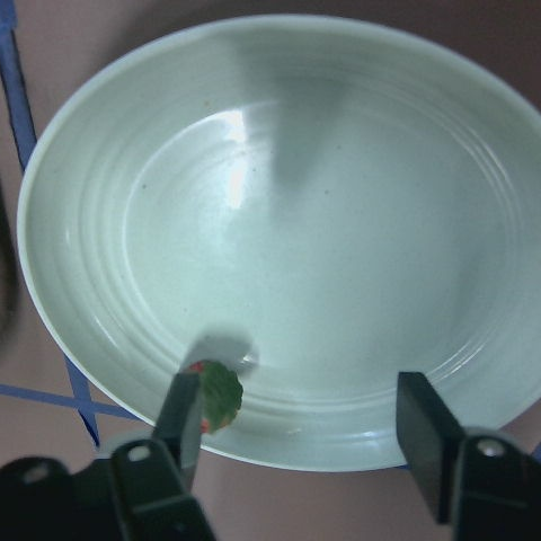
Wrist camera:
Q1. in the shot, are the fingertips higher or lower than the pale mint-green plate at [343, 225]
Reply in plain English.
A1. The fingertips are lower in the shot.

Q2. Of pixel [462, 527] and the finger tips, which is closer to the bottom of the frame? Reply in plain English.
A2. Pixel [462, 527] is closer to the bottom edge than the finger tips.

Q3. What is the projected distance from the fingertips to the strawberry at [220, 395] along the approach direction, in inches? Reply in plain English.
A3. Along where the gripper points, the separation between its tips and the strawberry at [220, 395] is 2.3 inches.

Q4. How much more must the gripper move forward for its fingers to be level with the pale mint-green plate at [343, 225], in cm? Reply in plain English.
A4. Only counting the approach direction, the pale mint-green plate at [343, 225] is forward of the fingertip plane by 3.7 centimetres.

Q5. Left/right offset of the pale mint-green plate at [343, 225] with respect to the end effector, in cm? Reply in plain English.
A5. The lateral shift required before the jaws line up with the pale mint-green plate at [343, 225] is 1.6 centimetres right.

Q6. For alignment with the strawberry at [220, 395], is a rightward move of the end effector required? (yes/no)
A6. no

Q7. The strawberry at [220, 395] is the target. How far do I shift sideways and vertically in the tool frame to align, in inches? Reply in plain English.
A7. Aligning the claw with the strawberry at [220, 395] in the gripper's frame takes 1.2 inches left and 1.1 inches down.

